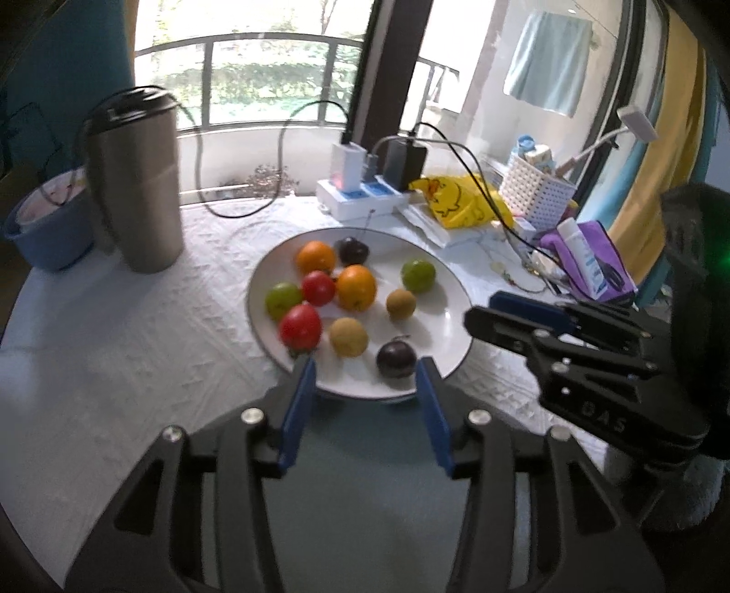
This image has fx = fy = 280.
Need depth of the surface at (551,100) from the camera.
0.959 m.
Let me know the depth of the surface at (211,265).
0.243 m.
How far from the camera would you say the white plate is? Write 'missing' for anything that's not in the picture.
0.240 m.
